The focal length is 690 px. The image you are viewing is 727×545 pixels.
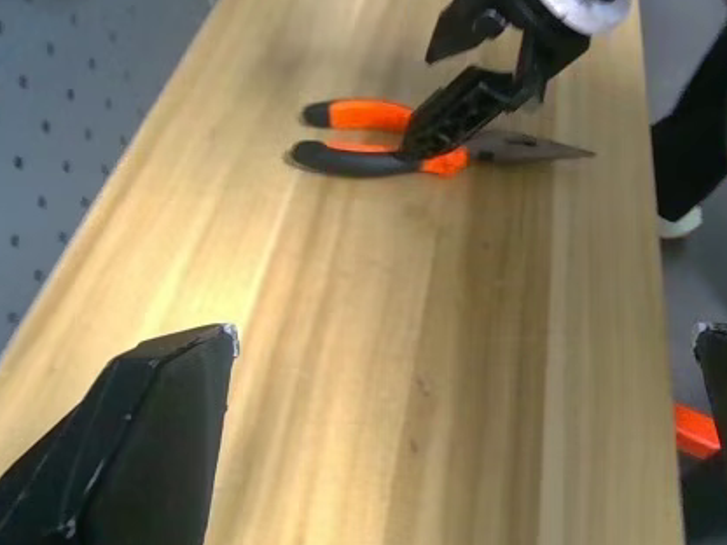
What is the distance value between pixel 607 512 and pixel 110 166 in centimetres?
30.1

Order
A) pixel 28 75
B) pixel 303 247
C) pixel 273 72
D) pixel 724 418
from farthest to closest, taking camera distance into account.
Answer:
pixel 273 72, pixel 303 247, pixel 28 75, pixel 724 418

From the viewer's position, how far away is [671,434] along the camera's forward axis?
0.27 meters

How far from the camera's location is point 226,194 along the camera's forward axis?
37.2cm

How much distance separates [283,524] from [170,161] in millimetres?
216

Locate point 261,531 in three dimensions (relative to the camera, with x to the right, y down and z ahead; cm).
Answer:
(-3.8, 9.8, 26.0)

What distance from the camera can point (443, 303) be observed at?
1.057ft

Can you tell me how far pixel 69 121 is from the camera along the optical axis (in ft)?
1.11

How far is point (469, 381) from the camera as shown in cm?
29.5

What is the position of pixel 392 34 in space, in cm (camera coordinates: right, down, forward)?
(2.0, -16.0, 46.5)

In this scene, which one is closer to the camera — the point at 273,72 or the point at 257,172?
the point at 257,172

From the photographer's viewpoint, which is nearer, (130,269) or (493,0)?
(493,0)

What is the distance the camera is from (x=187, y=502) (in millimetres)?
84

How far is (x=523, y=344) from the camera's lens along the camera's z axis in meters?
0.30

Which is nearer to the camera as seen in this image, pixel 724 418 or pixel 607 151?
pixel 724 418

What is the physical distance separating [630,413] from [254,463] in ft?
0.51

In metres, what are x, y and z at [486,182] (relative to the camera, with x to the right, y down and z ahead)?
(0.067, -0.049, 0.372)

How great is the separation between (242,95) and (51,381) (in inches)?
8.11

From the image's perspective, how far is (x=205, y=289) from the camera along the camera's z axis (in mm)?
333

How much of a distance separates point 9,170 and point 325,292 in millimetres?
145

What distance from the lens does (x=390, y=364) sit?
30.3 centimetres

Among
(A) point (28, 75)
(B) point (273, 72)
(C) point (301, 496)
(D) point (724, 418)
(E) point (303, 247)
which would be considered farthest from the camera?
(B) point (273, 72)

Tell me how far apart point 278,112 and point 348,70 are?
57 mm
